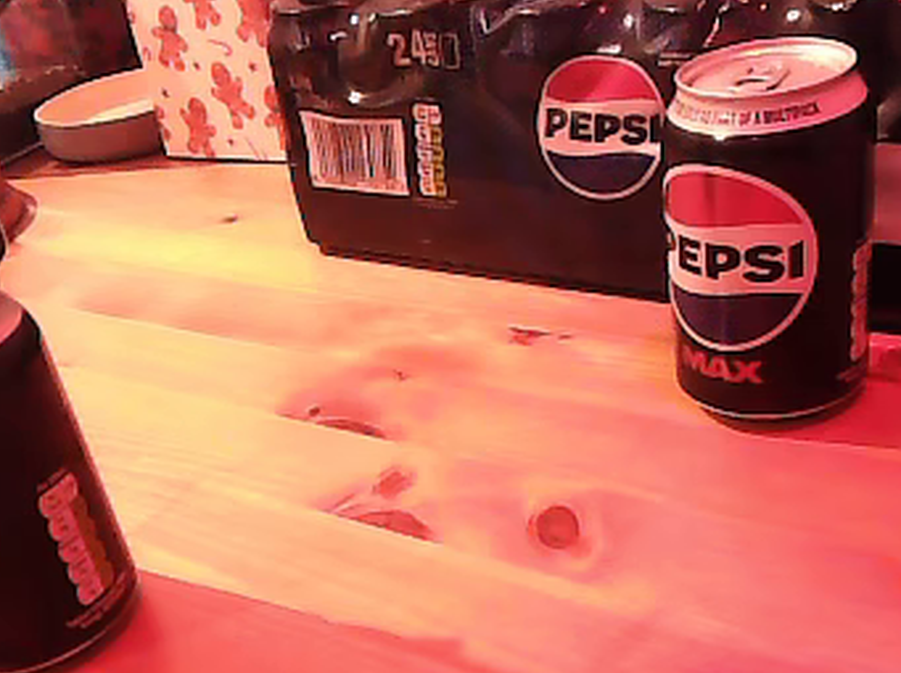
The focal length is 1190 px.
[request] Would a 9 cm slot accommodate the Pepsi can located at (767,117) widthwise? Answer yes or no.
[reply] yes
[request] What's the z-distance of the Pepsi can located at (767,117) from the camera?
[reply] ~35.4 cm
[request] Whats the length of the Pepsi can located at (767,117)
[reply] ~12.2 cm
